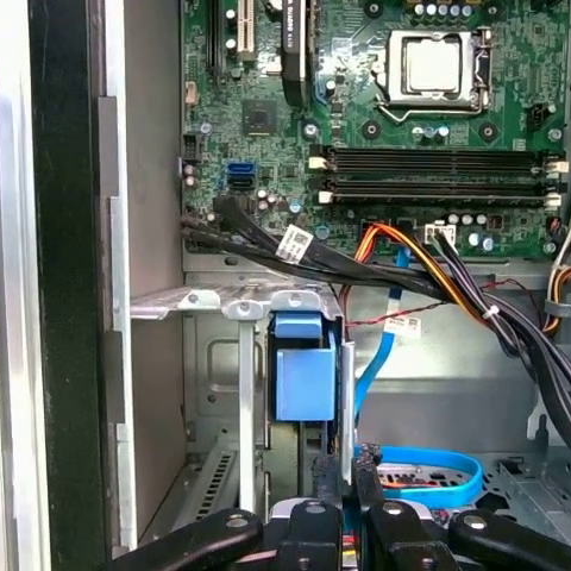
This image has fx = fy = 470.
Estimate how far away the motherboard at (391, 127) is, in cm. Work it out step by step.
True span: about 24.3 cm
Edges: (184, 126), (564, 129)
Span in the image = sqrt((564 - 184)^2 + (129 - 126)^2) = 380 px
Distance from the camera = focal length * true span / span in the image = 470 * 24.3 / 380 = 30.1 cm
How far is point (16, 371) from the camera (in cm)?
32.9
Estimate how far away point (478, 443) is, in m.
0.337
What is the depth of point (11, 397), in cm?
33.1
